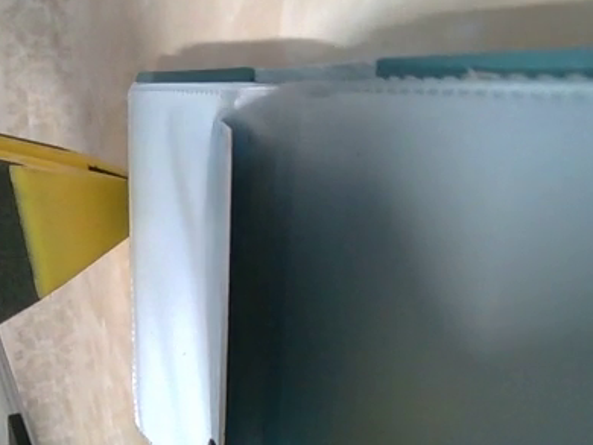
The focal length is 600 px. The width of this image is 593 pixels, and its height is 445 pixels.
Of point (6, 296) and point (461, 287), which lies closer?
point (461, 287)

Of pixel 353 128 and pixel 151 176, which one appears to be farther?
pixel 151 176

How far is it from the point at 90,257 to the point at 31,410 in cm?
32.8

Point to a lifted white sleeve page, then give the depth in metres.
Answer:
[177,269], 0.136 metres

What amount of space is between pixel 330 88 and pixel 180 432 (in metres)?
0.091

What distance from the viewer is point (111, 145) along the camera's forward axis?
0.684 feet

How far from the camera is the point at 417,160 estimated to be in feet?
0.276

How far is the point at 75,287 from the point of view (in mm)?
271

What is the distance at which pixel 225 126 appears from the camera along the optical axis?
116mm

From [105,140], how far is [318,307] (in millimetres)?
141

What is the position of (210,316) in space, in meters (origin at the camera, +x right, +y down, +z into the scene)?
(-0.018, 0.020, 0.125)

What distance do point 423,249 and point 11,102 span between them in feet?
1.228

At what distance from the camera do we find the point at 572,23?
0.070 metres

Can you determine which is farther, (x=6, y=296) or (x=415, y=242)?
(x=6, y=296)

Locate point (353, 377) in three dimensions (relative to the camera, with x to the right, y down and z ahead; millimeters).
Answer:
(9, 25, 97)

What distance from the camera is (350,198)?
95 millimetres

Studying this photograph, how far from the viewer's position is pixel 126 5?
18.7 cm

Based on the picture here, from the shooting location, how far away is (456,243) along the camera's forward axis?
8.0 cm
